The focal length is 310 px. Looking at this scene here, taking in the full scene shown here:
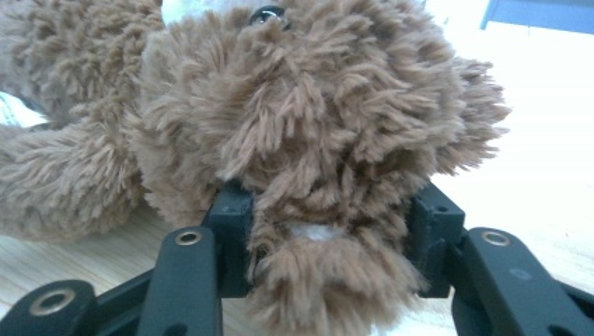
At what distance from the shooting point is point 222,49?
7.2 centimetres

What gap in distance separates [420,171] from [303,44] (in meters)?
0.041

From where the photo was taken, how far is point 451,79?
2.76 inches

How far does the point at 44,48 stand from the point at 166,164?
98mm

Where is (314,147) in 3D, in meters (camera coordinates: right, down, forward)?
(0.004, -0.005, 0.069)

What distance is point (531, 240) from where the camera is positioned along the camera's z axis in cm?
15.1

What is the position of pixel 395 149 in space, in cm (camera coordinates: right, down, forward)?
(2.3, -0.4, 7.0)

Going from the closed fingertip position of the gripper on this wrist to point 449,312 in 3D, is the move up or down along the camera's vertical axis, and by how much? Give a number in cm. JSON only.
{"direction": "down", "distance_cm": 5.0}

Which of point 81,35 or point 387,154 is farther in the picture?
point 81,35

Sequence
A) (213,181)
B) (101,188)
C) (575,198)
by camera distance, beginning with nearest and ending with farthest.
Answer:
(213,181)
(101,188)
(575,198)

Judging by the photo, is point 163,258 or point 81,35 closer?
point 163,258

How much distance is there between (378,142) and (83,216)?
131 mm

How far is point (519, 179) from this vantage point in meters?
0.185

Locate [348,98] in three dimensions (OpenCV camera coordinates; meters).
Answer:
(0.012, -0.015, 0.068)

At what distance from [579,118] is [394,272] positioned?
0.273 m

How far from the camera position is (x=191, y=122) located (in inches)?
2.94

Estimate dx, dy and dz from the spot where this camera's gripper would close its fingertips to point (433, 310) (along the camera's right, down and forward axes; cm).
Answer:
(4.4, 4.8, 0.4)

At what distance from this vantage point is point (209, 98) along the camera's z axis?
0.236 feet

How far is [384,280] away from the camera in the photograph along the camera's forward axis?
7.0 cm

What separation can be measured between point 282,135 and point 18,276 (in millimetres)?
158

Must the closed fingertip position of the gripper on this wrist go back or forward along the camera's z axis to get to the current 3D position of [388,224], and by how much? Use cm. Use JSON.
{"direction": "back", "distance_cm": 3.8}

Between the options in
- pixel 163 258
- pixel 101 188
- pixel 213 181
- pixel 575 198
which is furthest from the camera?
pixel 575 198

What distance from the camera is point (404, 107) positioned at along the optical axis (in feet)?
0.224

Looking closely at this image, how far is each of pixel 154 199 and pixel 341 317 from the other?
2.35 inches

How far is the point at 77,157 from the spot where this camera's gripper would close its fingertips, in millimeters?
97

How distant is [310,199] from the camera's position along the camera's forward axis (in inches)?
2.78

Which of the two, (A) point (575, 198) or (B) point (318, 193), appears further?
(A) point (575, 198)
